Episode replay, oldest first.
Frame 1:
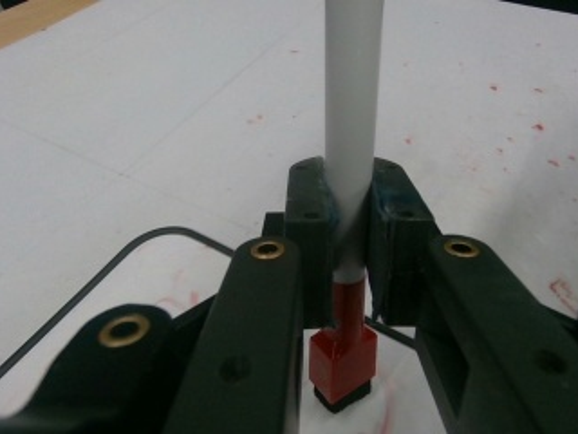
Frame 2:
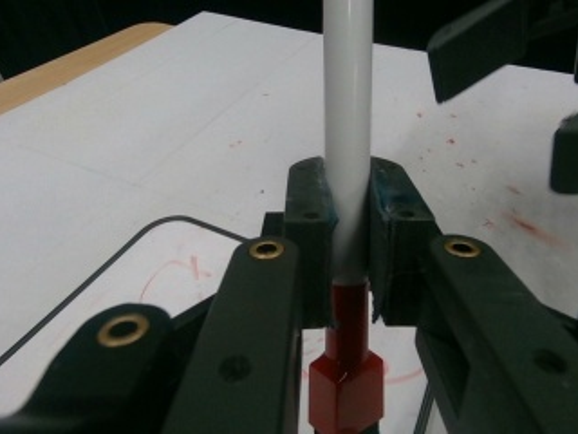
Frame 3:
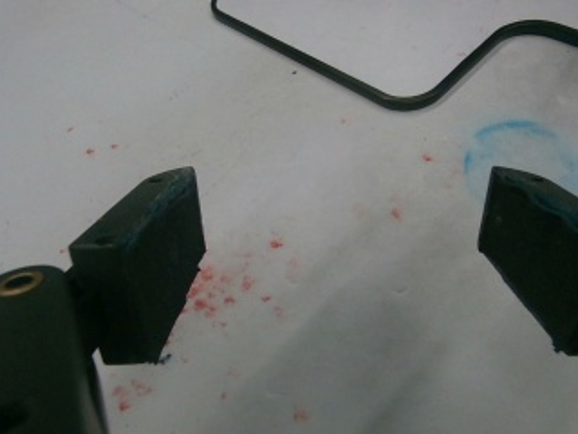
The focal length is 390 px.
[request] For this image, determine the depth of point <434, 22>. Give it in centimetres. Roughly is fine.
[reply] 19
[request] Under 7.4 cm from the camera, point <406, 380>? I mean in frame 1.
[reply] no
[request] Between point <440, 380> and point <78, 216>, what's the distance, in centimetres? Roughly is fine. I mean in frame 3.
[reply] 16
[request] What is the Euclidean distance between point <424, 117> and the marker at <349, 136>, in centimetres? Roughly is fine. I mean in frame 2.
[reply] 25
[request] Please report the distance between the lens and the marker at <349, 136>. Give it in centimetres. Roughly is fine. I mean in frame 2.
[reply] 7
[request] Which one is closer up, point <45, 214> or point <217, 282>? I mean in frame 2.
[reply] point <217, 282>
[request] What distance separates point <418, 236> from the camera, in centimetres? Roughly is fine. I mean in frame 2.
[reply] 6
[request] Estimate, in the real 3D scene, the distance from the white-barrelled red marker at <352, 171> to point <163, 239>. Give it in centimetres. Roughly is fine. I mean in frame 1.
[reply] 11
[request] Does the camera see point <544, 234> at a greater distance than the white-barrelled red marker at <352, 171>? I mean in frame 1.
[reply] yes
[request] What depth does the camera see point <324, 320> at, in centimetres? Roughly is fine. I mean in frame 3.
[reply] 13
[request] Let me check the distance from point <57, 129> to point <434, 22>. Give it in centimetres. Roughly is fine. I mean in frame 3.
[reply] 20
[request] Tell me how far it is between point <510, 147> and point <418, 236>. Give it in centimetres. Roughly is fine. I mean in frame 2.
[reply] 25
